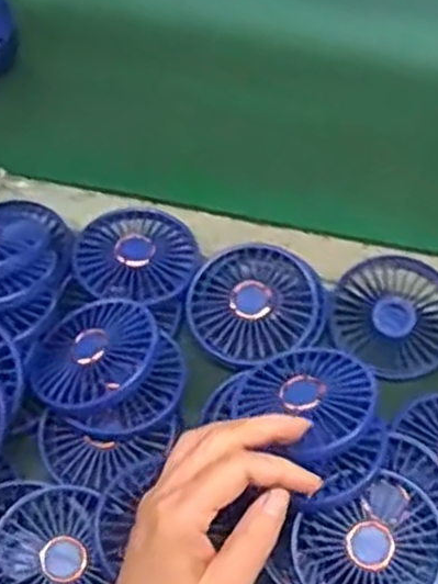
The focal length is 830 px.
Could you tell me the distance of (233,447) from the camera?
422 mm

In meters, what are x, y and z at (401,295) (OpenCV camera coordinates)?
(0.125, 0.003, 0.576)

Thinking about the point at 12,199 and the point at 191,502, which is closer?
the point at 191,502

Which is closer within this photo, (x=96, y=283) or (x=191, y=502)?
(x=191, y=502)

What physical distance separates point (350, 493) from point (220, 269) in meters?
0.19

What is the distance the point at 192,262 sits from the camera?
58.8cm

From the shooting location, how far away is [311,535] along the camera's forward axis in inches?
18.44

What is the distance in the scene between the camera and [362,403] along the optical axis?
19.30 inches

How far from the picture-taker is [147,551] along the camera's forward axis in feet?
1.27

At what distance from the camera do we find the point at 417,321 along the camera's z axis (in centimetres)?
56.8

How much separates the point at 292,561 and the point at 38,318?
0.23 meters

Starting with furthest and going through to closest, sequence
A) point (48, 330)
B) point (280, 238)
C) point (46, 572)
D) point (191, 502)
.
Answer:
point (280, 238) > point (48, 330) > point (46, 572) > point (191, 502)

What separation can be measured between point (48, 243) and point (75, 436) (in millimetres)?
132

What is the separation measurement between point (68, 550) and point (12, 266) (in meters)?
0.19

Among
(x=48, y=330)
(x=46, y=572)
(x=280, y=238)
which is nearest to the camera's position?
(x=46, y=572)

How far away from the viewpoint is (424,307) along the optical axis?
57.3cm

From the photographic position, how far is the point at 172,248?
1.933 ft

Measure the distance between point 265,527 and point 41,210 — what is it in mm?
310

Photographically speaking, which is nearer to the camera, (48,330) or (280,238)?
(48,330)

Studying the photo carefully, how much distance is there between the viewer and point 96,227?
60.0 cm

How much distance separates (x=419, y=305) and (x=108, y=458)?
23.5cm

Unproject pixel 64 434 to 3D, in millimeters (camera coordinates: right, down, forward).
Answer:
(-100, 91, 527)

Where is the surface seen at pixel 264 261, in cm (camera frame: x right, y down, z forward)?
(3.1, -2.0, 57.7)
